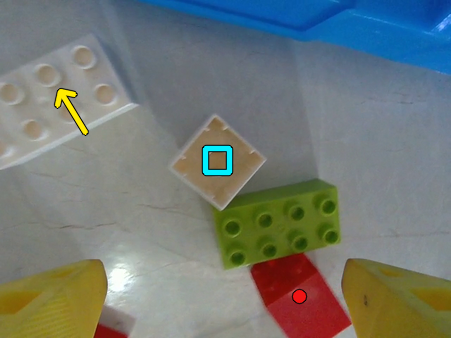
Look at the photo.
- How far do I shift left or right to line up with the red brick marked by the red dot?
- The lateral move that lines the hand up with the red brick marked by the red dot is 1.4 inches right.
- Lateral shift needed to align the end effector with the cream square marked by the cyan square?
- Taken left-right from the claw, the cream square marked by the cyan square is located 0.1 inches left.
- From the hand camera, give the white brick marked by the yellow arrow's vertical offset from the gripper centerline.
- In the tool frame, the up-or-down offset from the tool line to the white brick marked by the yellow arrow is 2.0 inches up.
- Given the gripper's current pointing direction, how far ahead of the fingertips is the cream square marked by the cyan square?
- The approach-axis offset between the TCP and the cream square marked by the cyan square is 1.8 inches.
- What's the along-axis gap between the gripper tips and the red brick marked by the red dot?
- Only counting the approach direction, the red brick marked by the red dot is forward of the fingertip plane by 0.9 inches.
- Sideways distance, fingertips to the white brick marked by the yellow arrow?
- To line the gripper up with the white brick marked by the yellow arrow, it needs to move 2.7 inches left.
